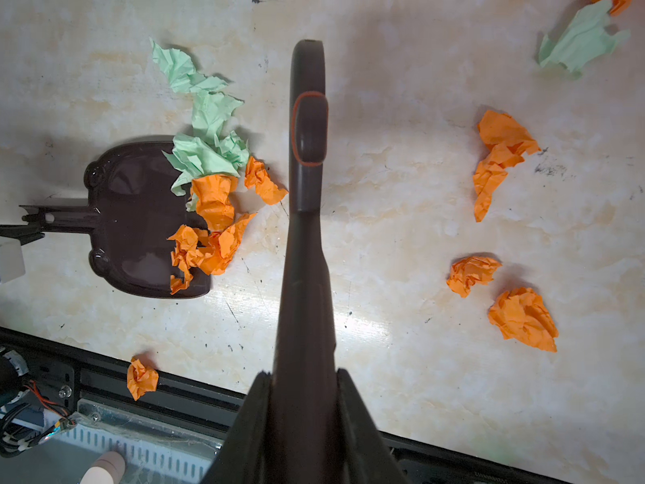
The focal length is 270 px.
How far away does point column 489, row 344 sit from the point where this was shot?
Seen from the camera, point column 489, row 344 lies at a depth of 300 millimeters.
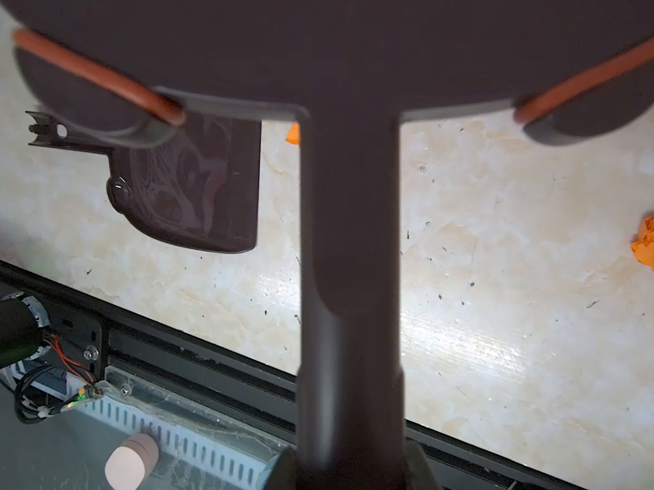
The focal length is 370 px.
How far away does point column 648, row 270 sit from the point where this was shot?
Seen from the camera, point column 648, row 270 lies at a depth of 235 millimeters.
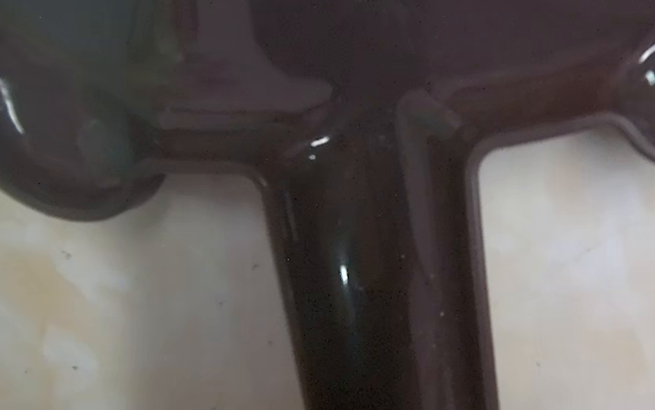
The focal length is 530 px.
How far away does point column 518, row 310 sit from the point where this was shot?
Seen from the camera, point column 518, row 310 lies at a depth of 81 millimeters.
